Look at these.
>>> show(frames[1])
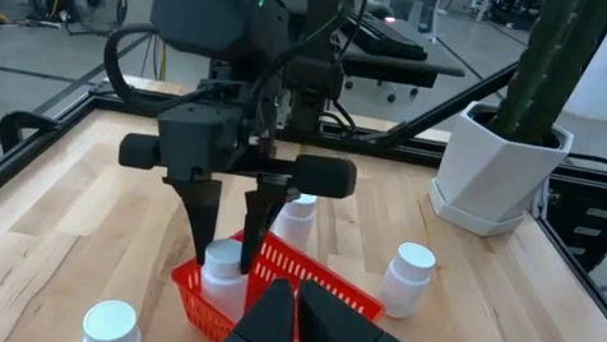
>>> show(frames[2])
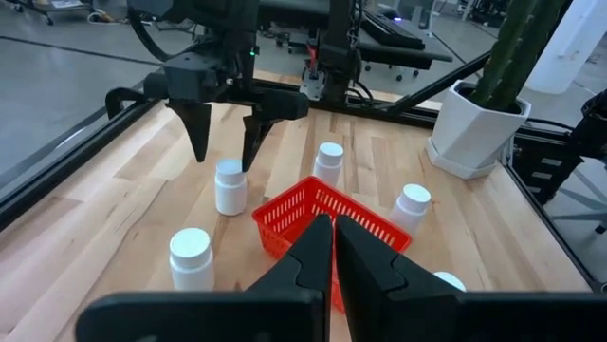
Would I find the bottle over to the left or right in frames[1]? Left.
